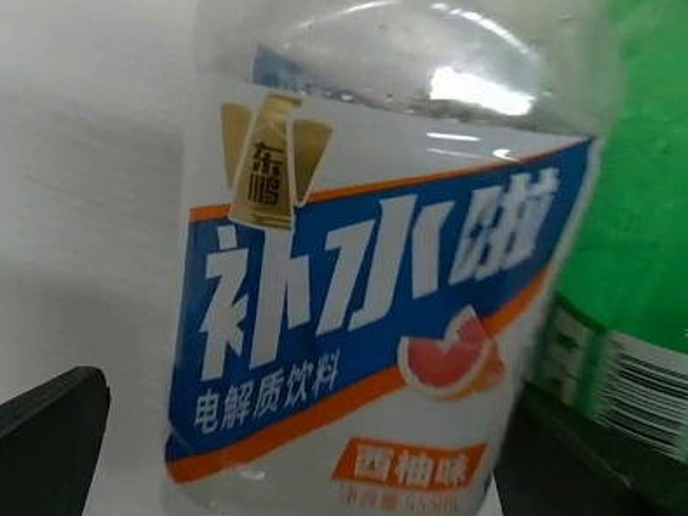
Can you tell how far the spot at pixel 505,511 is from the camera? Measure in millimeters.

131 mm

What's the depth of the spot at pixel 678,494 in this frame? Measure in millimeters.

80 mm

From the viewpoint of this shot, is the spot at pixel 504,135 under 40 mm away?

no

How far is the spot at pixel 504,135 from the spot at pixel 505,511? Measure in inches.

3.0 in

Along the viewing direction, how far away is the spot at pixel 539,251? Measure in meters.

0.102 m

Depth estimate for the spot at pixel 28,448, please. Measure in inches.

4.3 in

